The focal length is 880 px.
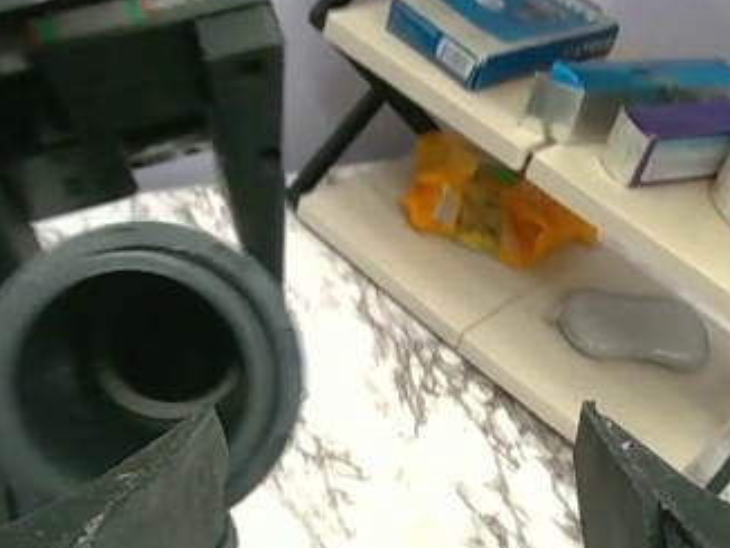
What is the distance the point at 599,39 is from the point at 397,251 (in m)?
0.278

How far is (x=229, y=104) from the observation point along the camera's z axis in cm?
24.3

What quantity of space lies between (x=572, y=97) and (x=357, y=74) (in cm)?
35.4

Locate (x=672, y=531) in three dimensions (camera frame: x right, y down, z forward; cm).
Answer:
(3.3, 2.7, 9.0)

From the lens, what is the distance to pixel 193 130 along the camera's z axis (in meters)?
0.293

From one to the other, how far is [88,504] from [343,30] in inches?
27.98

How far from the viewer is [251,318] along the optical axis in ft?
0.630

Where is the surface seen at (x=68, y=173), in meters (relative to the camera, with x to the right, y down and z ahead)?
(-0.092, -0.031, 0.282)

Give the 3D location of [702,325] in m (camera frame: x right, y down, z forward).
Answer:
(0.338, 0.051, 0.858)

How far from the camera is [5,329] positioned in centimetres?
18.2

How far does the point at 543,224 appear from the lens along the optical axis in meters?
0.883

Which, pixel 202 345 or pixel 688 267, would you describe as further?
pixel 688 267

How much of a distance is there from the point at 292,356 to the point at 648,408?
2.134ft

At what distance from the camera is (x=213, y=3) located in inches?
9.15

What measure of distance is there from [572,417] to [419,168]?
31.3cm

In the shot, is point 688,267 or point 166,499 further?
point 688,267

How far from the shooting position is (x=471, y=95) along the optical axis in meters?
0.725

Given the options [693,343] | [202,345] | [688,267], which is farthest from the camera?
[693,343]

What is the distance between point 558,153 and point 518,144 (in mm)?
33

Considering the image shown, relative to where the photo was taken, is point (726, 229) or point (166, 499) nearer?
point (166, 499)

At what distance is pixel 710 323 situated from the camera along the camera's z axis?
883mm

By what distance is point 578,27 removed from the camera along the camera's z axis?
791 mm

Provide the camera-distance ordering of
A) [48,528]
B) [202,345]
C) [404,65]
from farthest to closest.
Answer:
[404,65] > [202,345] > [48,528]
